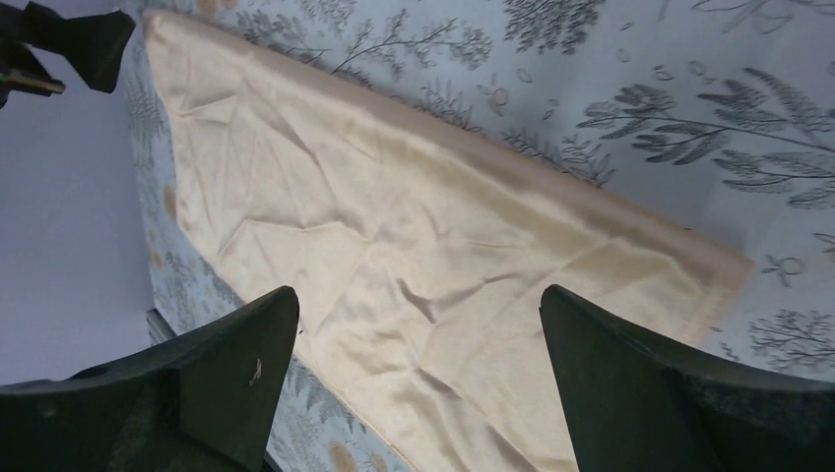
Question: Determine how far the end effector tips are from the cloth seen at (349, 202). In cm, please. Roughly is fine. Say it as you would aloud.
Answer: fifteen centimetres

